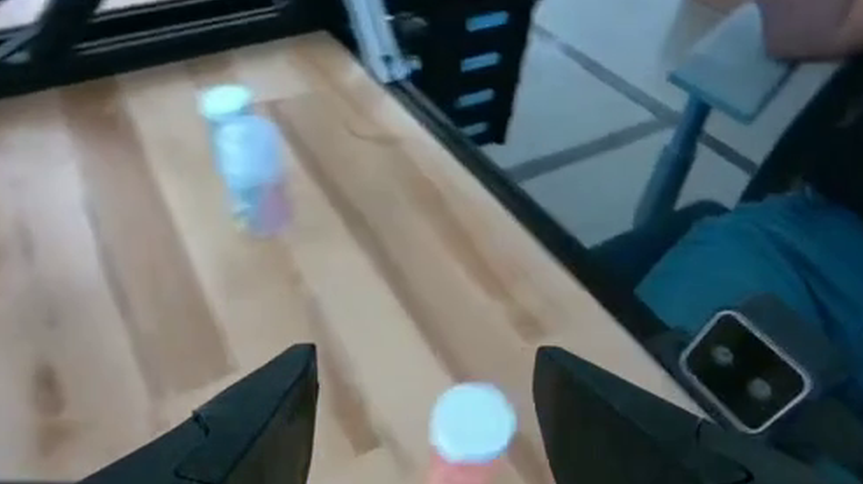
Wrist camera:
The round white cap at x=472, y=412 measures 27 millimeters across.
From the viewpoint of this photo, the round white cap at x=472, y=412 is 185 millimeters away.
